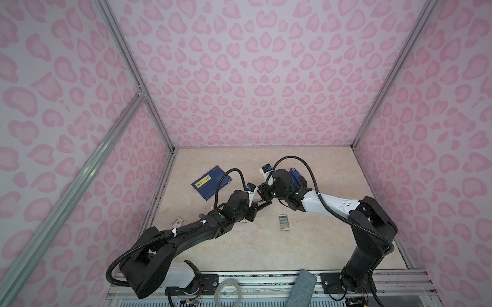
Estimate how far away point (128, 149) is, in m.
0.862
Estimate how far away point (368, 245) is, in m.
0.480
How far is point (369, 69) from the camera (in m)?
0.899
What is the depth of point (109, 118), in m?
0.755
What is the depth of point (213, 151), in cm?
121.7
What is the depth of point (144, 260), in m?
0.449
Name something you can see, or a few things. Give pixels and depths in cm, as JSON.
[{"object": "silver staple tray", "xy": [283, 220], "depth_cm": 91.5}]
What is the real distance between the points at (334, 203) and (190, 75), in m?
0.835
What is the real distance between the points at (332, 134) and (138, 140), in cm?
109.4
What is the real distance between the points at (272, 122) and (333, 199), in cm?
66.9
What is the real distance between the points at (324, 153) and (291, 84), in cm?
48.6
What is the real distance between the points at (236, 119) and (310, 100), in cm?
41.4
